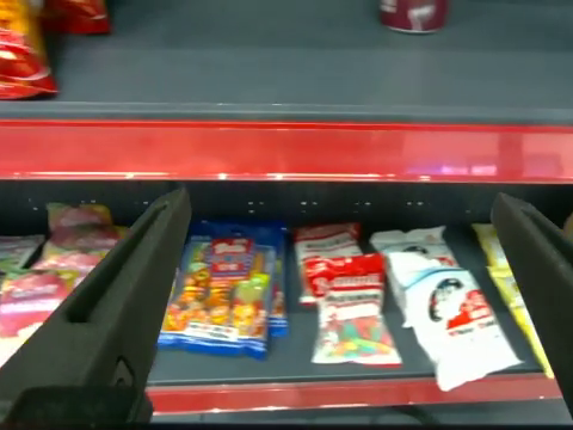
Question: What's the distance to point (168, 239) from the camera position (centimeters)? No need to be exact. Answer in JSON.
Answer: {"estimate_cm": 11}

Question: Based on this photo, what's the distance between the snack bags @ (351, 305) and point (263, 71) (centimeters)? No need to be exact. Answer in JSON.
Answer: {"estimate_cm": 37}

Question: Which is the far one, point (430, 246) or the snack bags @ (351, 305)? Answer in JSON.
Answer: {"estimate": "point (430, 246)"}

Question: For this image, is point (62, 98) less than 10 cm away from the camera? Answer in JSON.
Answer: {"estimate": false}

